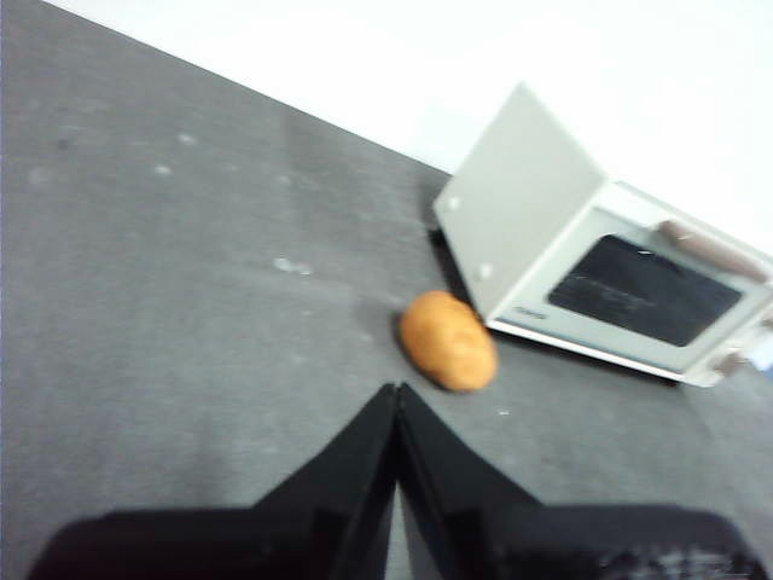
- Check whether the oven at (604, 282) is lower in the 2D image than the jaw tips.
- No.
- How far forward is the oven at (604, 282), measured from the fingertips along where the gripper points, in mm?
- Around 376 mm forward.
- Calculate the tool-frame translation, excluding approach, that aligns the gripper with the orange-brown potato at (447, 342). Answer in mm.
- You'd move 41 mm right and 121 mm down.
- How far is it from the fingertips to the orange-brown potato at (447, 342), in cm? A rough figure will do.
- About 32 cm from the orange-brown potato at (447, 342).
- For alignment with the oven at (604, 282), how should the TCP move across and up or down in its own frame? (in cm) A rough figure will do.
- Move 19 cm right and 10 cm down.
